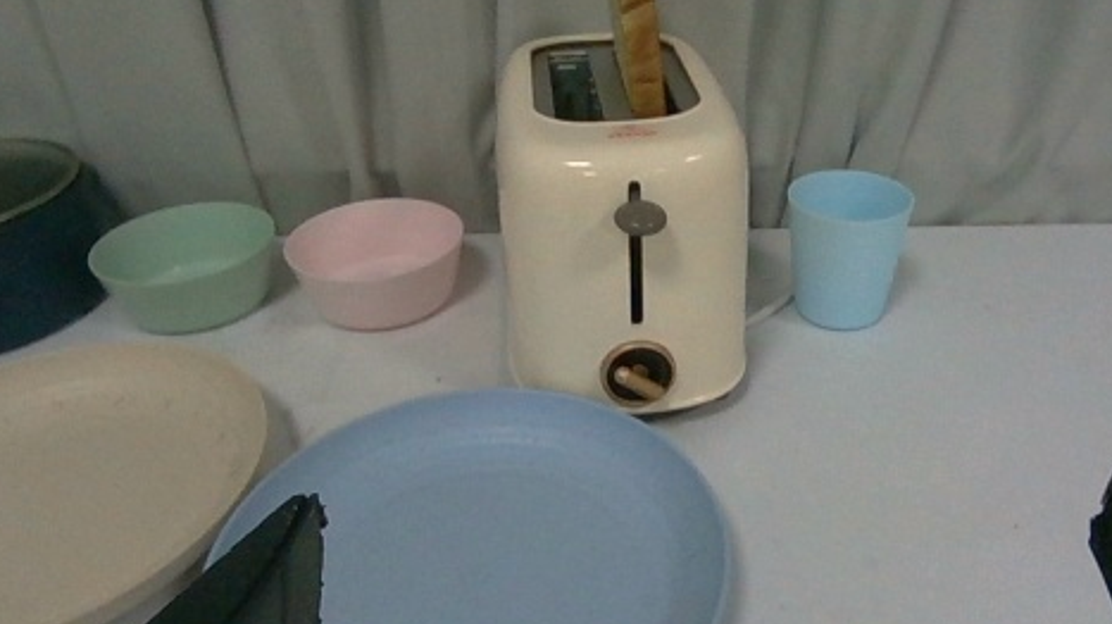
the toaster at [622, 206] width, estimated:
4.9 in.
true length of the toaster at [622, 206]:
7.2 in.
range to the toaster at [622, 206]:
17.5 in.
